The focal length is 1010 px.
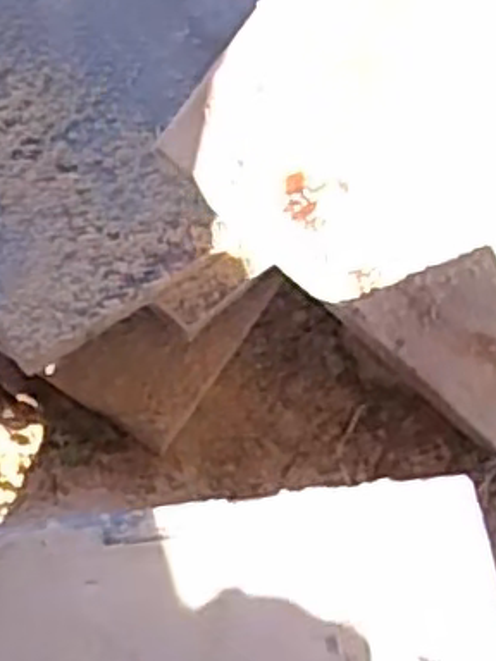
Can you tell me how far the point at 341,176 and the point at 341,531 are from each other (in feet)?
0.668

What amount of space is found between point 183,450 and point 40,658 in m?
0.188

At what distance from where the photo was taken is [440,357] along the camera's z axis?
1.817 ft

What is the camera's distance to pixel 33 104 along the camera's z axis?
21.71 inches

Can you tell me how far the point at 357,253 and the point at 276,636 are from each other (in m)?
0.222

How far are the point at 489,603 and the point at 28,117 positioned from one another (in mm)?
341

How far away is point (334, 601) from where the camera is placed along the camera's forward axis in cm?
39.7

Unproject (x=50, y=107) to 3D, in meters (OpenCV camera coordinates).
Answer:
(-0.110, -0.124, 0.551)

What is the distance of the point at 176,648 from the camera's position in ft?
1.259

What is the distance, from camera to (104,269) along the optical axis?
518 millimetres

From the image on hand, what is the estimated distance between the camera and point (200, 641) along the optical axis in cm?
38.6

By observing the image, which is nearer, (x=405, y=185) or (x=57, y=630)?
(x=57, y=630)

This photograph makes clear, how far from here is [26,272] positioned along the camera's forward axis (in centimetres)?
50.9

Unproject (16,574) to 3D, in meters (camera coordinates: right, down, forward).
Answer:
(-0.091, 0.095, 0.390)

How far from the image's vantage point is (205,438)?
55.6cm

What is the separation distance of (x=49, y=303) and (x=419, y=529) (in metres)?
0.214

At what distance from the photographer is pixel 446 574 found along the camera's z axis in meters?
0.403

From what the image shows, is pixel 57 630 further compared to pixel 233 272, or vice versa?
pixel 233 272

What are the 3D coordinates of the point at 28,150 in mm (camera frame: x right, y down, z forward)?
(-120, -98, 538)

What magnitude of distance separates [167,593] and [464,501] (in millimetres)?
123
